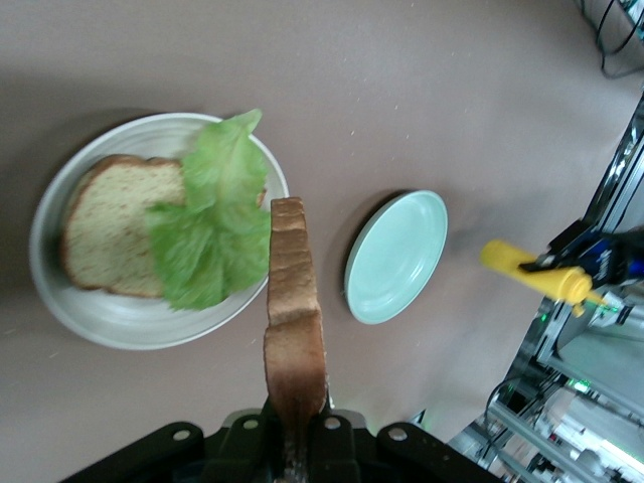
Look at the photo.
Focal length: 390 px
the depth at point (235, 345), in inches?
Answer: 17.3 inches
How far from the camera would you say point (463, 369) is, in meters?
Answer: 1.078 meters
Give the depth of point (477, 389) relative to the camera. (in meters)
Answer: 1.277 meters
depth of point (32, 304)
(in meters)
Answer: 0.286 meters
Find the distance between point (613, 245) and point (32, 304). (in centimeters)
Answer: 69.6 centimeters
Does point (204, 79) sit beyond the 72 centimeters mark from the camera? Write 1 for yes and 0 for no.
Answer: 0
